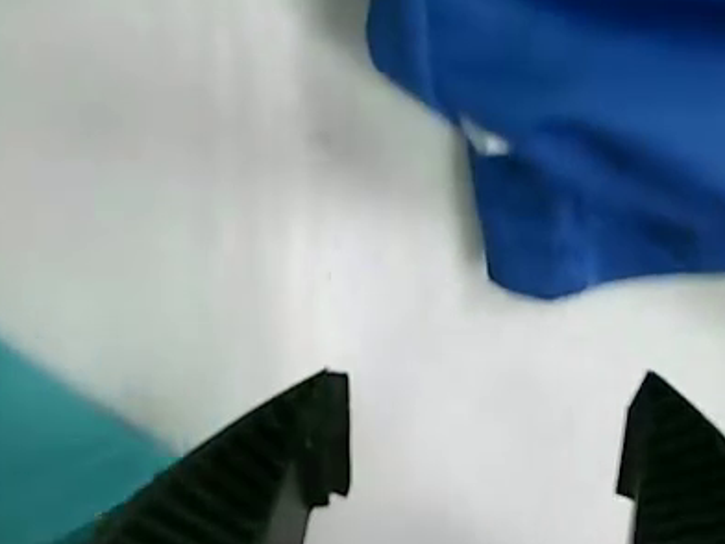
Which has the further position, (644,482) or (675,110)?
(675,110)

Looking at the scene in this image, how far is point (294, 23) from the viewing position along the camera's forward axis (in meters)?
0.168

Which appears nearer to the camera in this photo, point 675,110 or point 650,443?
point 650,443

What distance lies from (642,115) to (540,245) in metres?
0.035

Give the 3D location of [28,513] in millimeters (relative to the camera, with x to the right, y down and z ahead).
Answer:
(-77, 56, 196)

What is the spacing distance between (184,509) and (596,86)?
0.336ft

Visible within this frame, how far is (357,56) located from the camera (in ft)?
0.557

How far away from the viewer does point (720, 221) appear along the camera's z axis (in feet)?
0.531

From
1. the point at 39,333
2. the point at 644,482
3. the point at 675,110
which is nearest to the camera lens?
the point at 644,482

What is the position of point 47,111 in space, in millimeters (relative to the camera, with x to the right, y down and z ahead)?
(-66, -33, 177)

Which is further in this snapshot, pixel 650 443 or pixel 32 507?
pixel 32 507

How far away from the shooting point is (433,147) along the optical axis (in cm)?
17.5

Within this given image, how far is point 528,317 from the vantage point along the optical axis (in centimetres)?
18.6

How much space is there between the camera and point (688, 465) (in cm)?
10.3

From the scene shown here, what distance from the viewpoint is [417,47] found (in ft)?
0.497

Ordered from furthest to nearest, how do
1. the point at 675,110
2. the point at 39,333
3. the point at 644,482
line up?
the point at 39,333
the point at 675,110
the point at 644,482

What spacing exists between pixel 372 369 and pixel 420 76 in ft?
0.229

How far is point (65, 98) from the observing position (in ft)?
0.577

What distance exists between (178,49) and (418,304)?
7.4 cm

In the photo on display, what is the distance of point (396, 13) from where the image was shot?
0.152m

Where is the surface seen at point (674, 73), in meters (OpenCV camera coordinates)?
(0.057, -0.036, 0.151)

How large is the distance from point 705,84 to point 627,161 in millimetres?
19

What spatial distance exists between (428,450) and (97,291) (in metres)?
0.085
